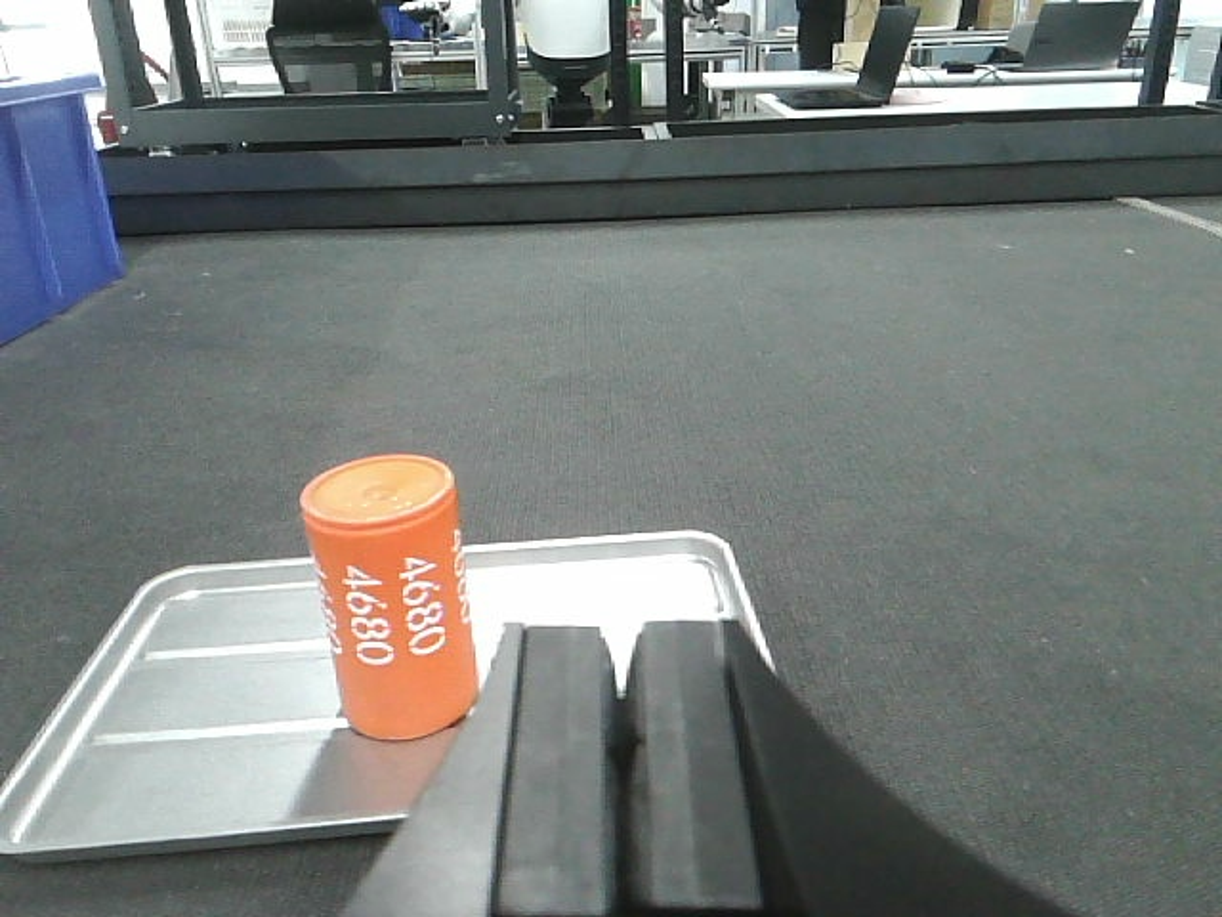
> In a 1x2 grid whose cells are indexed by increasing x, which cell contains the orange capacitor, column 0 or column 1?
Column 0.
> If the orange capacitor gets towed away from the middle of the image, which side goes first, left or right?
Left.
